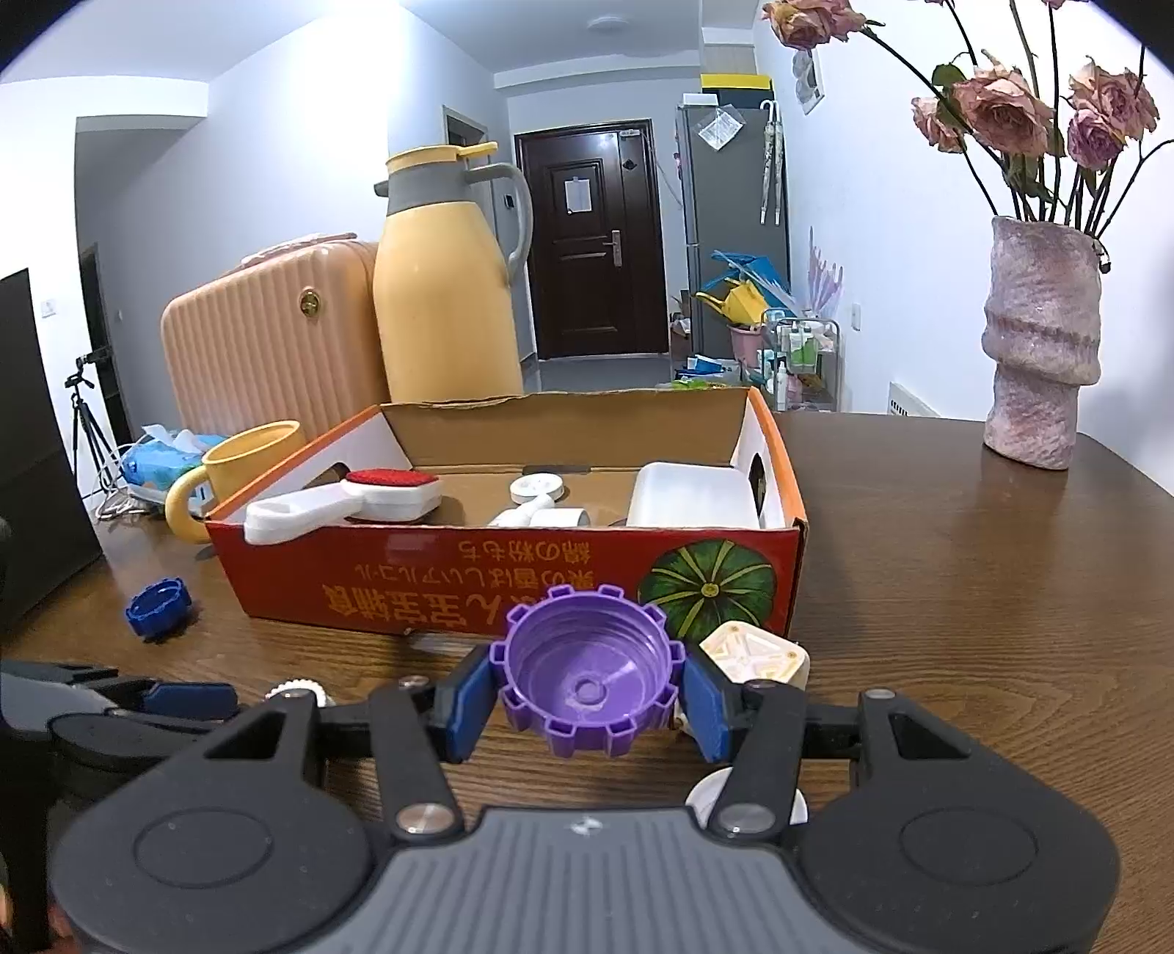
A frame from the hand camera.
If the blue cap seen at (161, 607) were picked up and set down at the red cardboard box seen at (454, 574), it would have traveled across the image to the right.
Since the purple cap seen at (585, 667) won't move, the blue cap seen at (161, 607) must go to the right in the image to meet it.
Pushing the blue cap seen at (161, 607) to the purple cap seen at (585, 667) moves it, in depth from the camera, closer
